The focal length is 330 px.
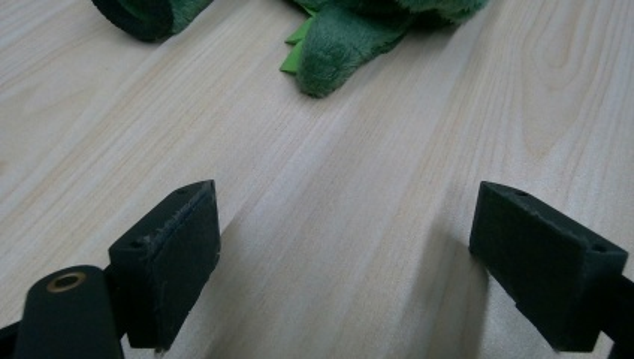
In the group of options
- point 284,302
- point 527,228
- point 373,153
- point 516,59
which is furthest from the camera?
point 516,59

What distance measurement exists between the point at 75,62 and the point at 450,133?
0.163 m

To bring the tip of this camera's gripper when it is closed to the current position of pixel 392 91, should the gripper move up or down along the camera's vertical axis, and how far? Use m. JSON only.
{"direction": "up", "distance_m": 0.044}

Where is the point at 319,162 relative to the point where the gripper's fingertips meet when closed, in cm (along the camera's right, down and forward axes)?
(-0.9, -1.4, 0.5)

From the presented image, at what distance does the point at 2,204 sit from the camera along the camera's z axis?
0.110 m

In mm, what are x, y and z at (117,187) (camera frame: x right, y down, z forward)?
(-70, 3, 113)

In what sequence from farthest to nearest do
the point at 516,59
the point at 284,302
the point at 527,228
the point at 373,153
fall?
the point at 516,59, the point at 373,153, the point at 284,302, the point at 527,228

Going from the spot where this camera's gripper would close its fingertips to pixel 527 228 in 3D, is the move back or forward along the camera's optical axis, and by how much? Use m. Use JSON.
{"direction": "back", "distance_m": 0.040}

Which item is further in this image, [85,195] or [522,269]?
[85,195]

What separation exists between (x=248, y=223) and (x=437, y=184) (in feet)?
0.218

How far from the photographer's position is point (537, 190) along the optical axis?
0.372ft

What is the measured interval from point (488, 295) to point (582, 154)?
0.069 metres

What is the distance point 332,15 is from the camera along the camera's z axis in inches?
4.88

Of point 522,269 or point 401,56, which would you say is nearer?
point 522,269

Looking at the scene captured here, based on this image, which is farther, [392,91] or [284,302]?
[392,91]

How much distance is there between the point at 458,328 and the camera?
0.093 meters

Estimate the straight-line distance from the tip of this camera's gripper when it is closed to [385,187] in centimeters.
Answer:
1.5

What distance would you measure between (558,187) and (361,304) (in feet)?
0.269

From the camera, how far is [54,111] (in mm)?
129

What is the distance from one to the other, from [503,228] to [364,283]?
4.2cm

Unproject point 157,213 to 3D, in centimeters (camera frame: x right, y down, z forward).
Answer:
(-3.4, 0.7, 6.9)

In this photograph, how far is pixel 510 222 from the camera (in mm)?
77

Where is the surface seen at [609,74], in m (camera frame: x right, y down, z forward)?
(0.127, -0.046, 0.140)

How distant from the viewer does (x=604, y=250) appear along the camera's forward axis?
0.196 feet

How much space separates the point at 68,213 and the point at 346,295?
97 millimetres

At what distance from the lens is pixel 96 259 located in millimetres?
102

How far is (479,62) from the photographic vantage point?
143 mm
